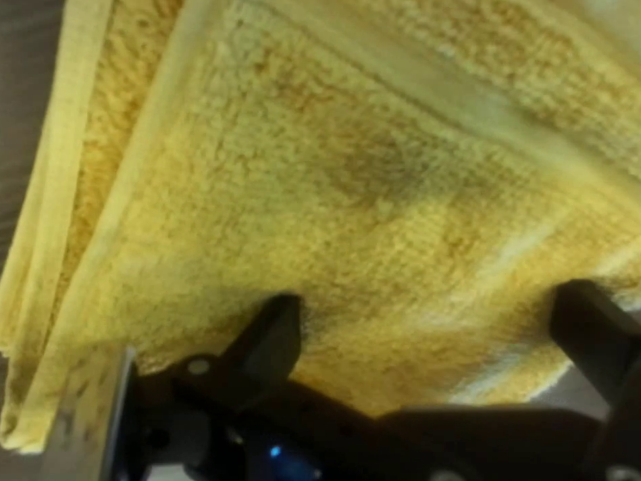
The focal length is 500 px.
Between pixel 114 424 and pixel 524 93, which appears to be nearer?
pixel 114 424

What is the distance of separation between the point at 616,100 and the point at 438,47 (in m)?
0.05

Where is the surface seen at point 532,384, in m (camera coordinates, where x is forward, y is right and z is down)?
(0.174, 0.075, 0.051)

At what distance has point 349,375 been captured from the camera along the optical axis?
168 millimetres

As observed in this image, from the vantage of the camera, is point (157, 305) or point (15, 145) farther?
point (157, 305)

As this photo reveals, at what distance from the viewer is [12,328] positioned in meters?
0.14

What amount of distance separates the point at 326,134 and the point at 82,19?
5.5 cm

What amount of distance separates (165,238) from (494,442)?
9.2 centimetres

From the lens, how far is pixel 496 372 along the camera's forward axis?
17.1 centimetres

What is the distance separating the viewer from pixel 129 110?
11.3 centimetres

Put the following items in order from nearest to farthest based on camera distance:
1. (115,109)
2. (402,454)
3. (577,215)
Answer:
1. (402,454)
2. (115,109)
3. (577,215)

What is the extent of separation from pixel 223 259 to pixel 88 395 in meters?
0.05

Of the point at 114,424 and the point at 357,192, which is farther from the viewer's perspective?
the point at 357,192

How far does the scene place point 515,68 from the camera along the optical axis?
0.369ft

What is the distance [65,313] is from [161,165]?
0.05 metres

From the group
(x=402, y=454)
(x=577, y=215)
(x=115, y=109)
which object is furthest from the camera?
(x=577, y=215)

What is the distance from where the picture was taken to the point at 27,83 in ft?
0.35

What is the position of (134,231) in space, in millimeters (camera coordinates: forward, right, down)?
(129, -48, -2)

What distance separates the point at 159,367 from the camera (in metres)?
0.11

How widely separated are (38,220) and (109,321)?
0.04 m

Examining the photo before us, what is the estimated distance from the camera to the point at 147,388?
0.10 meters

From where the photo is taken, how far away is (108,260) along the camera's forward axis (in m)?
0.13

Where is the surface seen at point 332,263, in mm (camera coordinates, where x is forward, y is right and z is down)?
(141, 4, 7)
